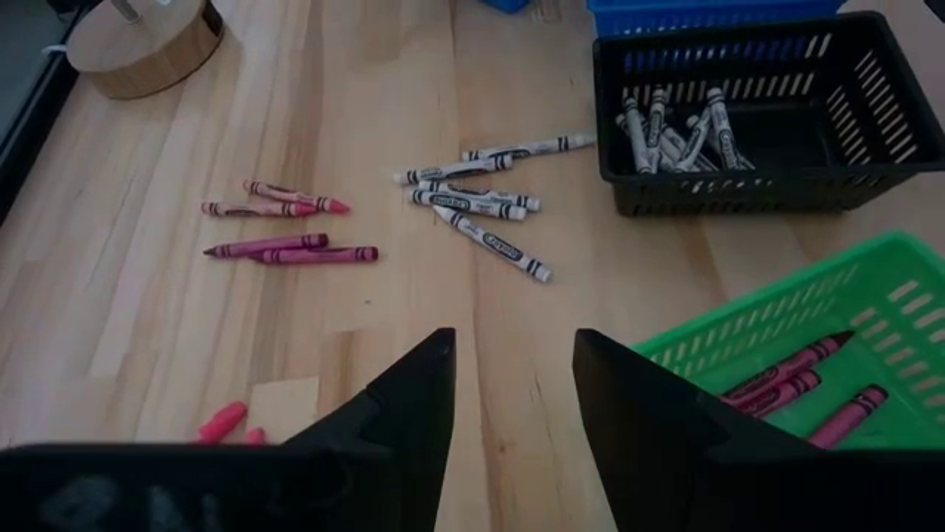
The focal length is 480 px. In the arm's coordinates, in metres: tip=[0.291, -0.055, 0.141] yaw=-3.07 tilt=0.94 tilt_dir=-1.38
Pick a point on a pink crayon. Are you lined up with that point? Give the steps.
Pink crayon: pixel (867, 401)
Spot straight below the gripper: (548, 474)
Error right in the picture ≈ 0.144 m
Error up in the picture ≈ 0.024 m
Picture right, in the arm's axes = (cos(yaw), sin(yaw)) = (cos(-3.07), sin(-3.07)) = (-0.997, -0.072)
Picture up, in the arm's axes = (-sin(yaw), cos(yaw)) = (0.072, -0.997)
Move = error right × picture right + error up × picture up = 0.144 × (-0.997, -0.072) + 0.024 × (0.072, -0.997) = (-0.142, -0.034) m
Goal = tip + move = (0.291, -0.055) + (-0.142, -0.034) = (0.149, -0.089) m
Length of the move = √((-0.142)² + (-0.034)²) = 0.146 m
Lined up (within 0.02 m)? 0.146 ≥ 0.02, so no
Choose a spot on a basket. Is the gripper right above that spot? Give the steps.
Basket: pixel (834, 124)
Spot straight below the gripper: (548, 474)
Error right in the picture ≈ 0.188 m
Error up in the picture ≈ 0.184 m
Picture right, in the arm's axes = (cos(yaw), sin(yaw)) = (cos(-3.07), sin(-3.07)) = (-0.997, -0.072)
Picture up, in the arm's axes = (-sin(yaw), cos(yaw)) = (0.072, -0.997)
Move = error right × picture right + error up × picture up = 0.188 × (-0.997, -0.072) + 0.184 × (0.072, -0.997) = (-0.174, -0.197) m
Goal = tip + move = (0.291, -0.055) + (-0.174, -0.197) = (0.117, -0.252) m
Length of the move = √((-0.174)² + (-0.197)²) = 0.263 m
Lined up (within 0.02 m)? 0.263 ≥ 0.02, so no
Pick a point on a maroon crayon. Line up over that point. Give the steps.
Maroon crayon: pixel (743, 393)
Spot straight below the gripper: (548, 474)
Error right in the picture ≈ 0.094 m
Error up in the picture ≈ 0.030 m
Picture right, in the arm's axes = (cos(yaw), sin(yaw)) = (cos(-3.07), sin(-3.07)) = (-0.997, -0.072)
Picture up, in the arm's axes = (-sin(yaw), cos(yaw)) = (0.072, -0.997)
Move = error right × picture right + error up × picture up = 0.094 × (-0.997, -0.072) + 0.030 × (0.072, -0.997) = (-0.092, -0.037) m
Goal = tip + move = (0.291, -0.055) + (-0.092, -0.037) = (0.199, -0.092) m
Length of the move = √((-0.092)² + (-0.037)²) = 0.099 m
Lined up to begin with (within 0.02 m)? 0.099 ≥ 0.02, so no
